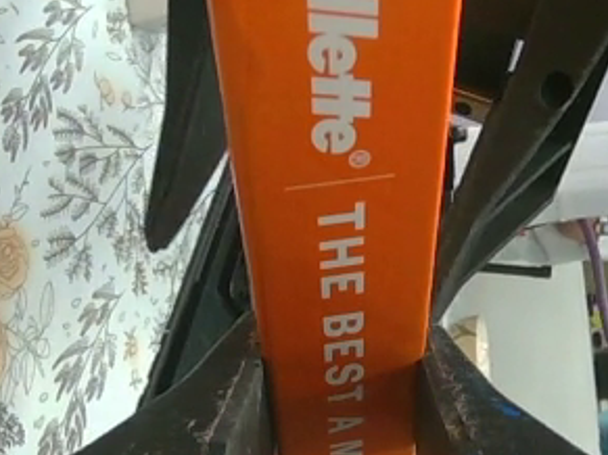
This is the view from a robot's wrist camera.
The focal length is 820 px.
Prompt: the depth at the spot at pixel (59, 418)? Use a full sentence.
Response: Seen from the camera, the spot at pixel (59, 418) lies at a depth of 35.8 centimeters.

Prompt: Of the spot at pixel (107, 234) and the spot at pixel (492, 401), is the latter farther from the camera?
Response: no

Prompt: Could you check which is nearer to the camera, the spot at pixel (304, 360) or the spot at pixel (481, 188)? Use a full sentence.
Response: Looking at the spot at pixel (304, 360) and the spot at pixel (481, 188), the camera sits closer to the spot at pixel (304, 360).

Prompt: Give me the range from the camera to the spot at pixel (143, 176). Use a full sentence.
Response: The spot at pixel (143, 176) appears at a camera distance of 45.0 centimeters.

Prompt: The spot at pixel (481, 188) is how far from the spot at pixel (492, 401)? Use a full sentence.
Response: Measured in 3D, the distance from the spot at pixel (492, 401) to the spot at pixel (481, 188) is 12.3 centimeters.

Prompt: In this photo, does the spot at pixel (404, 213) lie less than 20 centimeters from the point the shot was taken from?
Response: yes

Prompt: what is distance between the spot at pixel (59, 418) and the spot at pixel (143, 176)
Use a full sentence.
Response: The real-world distance between the spot at pixel (59, 418) and the spot at pixel (143, 176) is approximately 14.4 centimeters.

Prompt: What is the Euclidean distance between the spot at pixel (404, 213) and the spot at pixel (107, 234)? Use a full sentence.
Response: The distance of the spot at pixel (404, 213) from the spot at pixel (107, 234) is about 32.6 centimeters.

